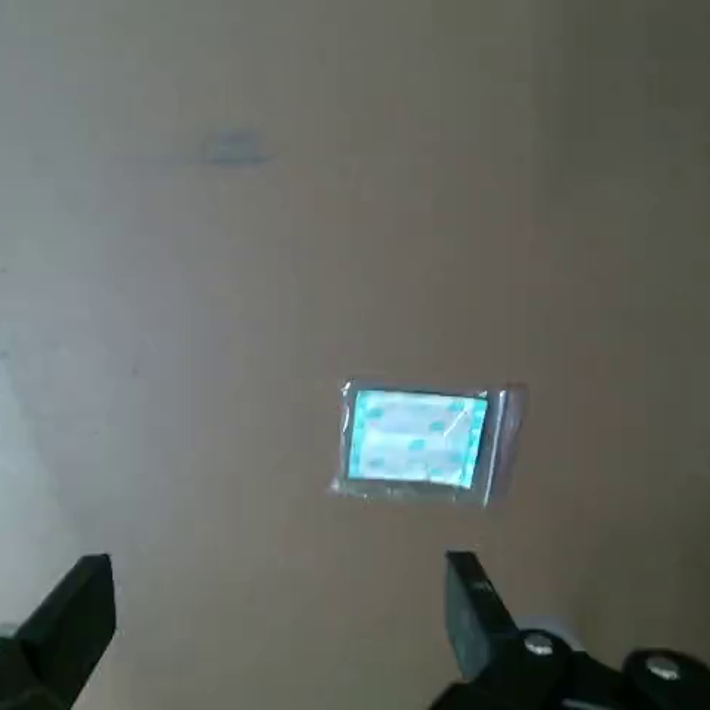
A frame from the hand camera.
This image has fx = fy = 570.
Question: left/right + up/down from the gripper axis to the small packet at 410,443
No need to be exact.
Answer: 0.07 metres to the right, 0.04 metres down

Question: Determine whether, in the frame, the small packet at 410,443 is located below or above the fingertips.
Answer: Above

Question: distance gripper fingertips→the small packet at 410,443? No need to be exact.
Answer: Approx. 0.26 metres

